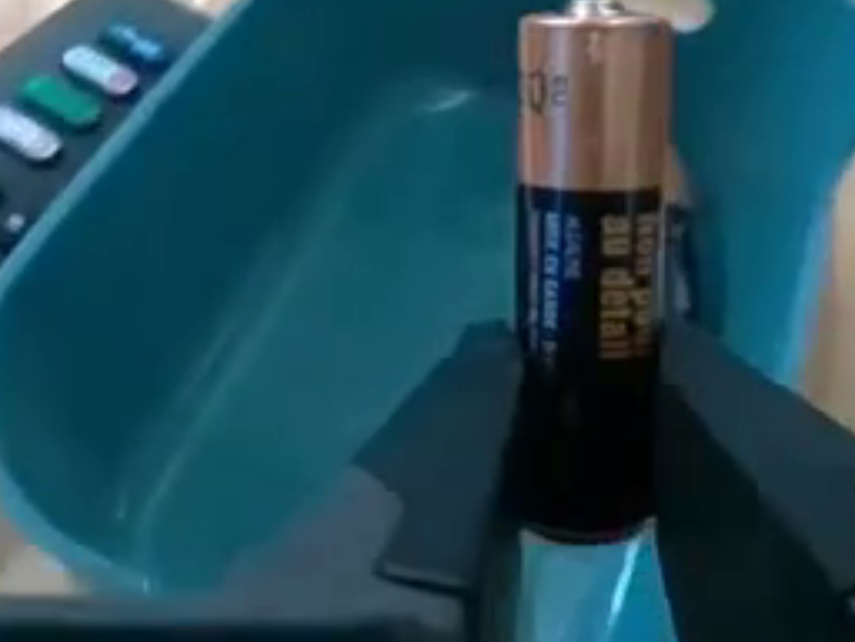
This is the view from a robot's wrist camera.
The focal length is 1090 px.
Kindly provide the distance between the black-and-copper battery @ (592, 48) and the teal bin @ (258, 269). Measure in inches. -> ~5.0 inches.
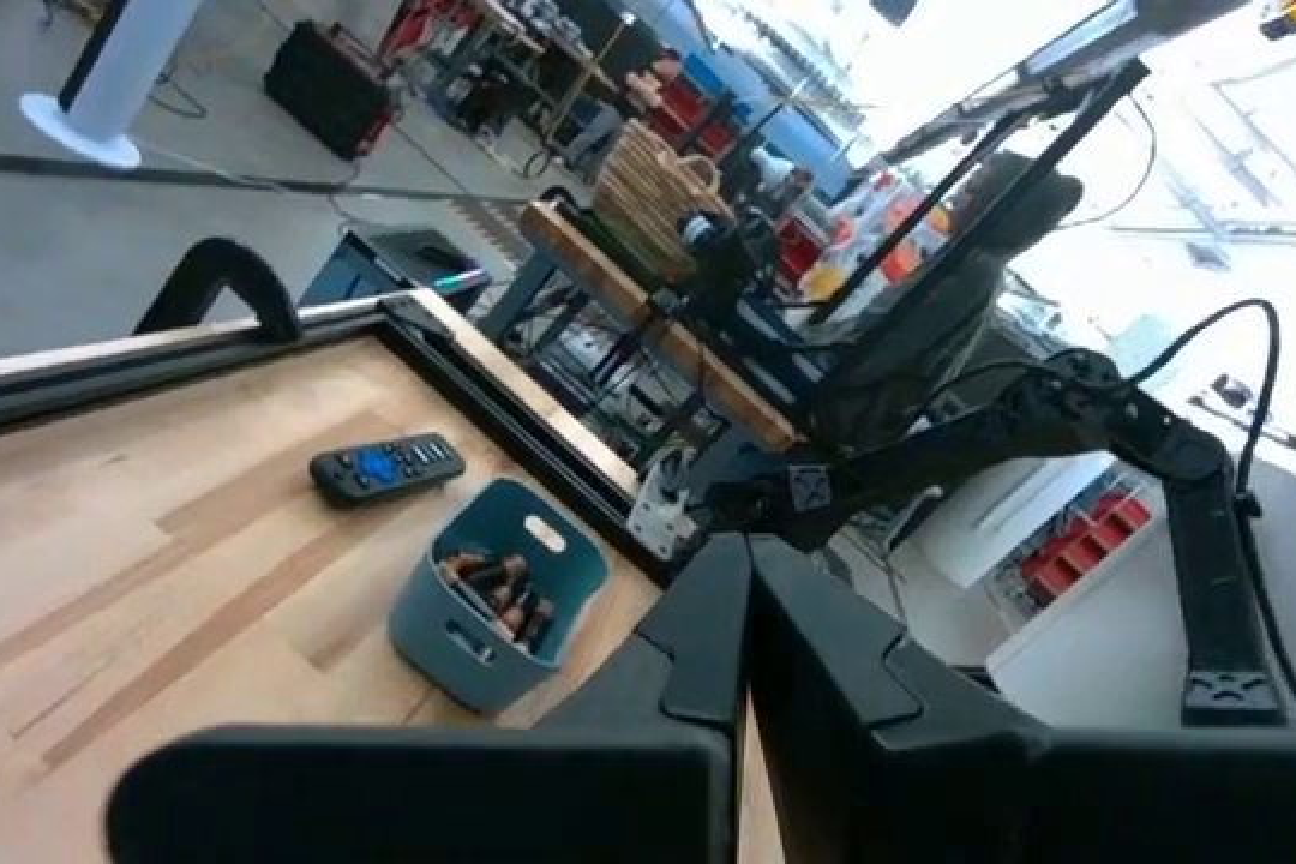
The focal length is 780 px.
Kindly provide the distance between the teal bin @ (445, 637) and the dark remote @ (375, 471). Measure in inches. -> ~5.8 inches.
